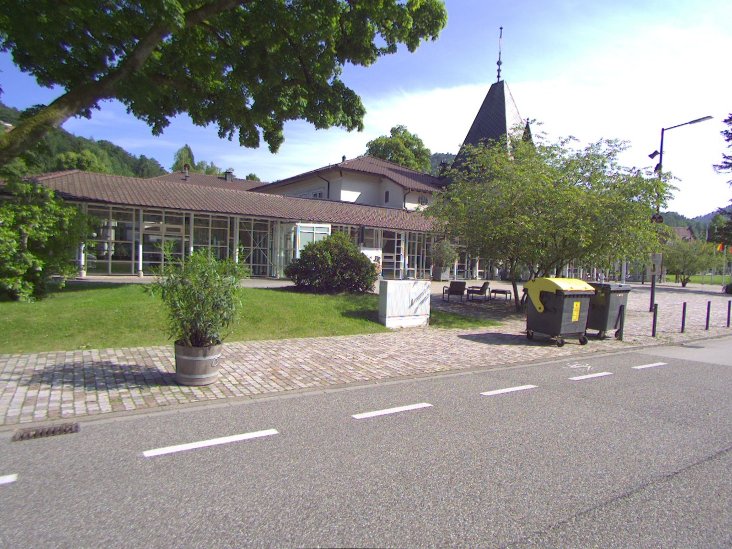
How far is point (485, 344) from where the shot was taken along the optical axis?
31.0 feet

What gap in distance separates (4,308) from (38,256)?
2.10m

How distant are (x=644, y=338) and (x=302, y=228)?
1697 centimetres

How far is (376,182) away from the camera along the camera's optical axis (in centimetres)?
3879

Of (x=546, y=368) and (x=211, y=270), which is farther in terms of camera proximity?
(x=546, y=368)

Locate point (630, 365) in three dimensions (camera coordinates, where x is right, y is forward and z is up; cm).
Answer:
(461, 801, -153)

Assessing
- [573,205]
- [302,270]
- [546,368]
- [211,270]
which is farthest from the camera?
[302,270]

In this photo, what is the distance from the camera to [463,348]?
9002 mm

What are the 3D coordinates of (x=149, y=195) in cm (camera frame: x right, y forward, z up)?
(-1051, 2161, 372)

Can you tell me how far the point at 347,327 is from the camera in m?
10.2

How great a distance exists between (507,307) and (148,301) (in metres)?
11.4

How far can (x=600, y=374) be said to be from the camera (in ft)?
24.0

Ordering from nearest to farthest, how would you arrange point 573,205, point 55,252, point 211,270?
point 211,270
point 55,252
point 573,205

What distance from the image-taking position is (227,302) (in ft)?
19.2

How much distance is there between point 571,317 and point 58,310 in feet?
35.1

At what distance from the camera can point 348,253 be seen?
14.9 m

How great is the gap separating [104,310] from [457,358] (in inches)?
268

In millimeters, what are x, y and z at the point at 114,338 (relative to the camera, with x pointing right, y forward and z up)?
(-4398, 7718, -1068)

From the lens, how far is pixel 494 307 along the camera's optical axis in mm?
15813

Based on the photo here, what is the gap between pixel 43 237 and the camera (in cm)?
986

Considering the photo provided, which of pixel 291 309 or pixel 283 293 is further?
pixel 283 293

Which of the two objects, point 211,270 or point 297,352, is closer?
point 211,270

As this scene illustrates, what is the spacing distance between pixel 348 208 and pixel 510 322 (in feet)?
64.5
